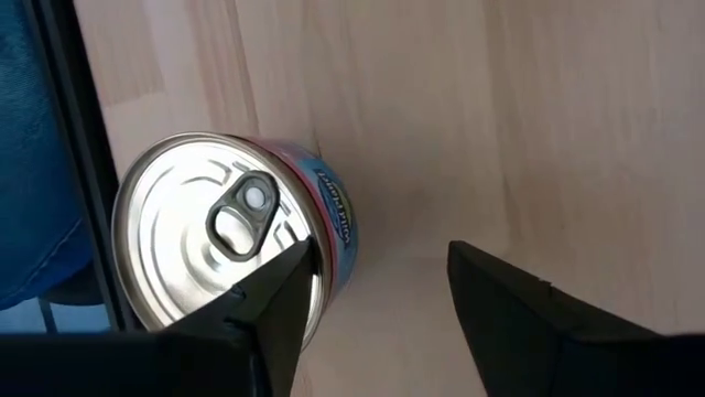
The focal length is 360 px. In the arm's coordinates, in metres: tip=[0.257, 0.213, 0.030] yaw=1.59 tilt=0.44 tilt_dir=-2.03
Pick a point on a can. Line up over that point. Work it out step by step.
Can: at (220, 231)
Spot straight below the gripper: (408, 233)
Offset right in the picture ≈ -0.046 m
Offset up in the picture ≈ 0.008 m
Picture right, in the arm's axes = (cos(yaw), sin(yaw)) = (cos(1.59), sin(1.59)) = (-0.019, 1.000)
Picture up, in the arm's axes = (-sin(yaw), cos(yaw)) = (-1.000, -0.019)
Move = offset right × picture right + offset up × picture up = -0.046 × (-0.019, 1.000) + 0.008 × (-1.000, -0.019) = (-0.007, -0.046) m
Target = tip + move = (0.257, 0.213) + (-0.007, -0.046) = (0.250, 0.167) m
Length of the move = √((-0.007)² + (-0.046)²) = 0.047 m
Lined up already (within 0.02 m)? 0.047 ≥ 0.02, so no
